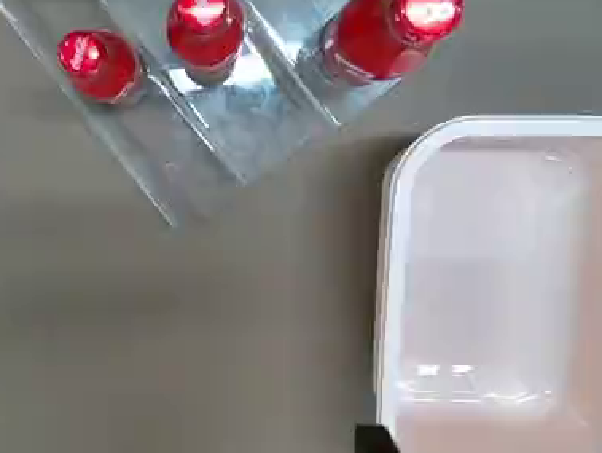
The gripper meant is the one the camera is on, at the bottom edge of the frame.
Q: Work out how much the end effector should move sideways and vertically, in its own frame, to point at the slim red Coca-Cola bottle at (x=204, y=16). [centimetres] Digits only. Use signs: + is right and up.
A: [0.4, 13.8]
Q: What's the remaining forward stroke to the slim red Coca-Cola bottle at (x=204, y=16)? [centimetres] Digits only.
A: 18.6
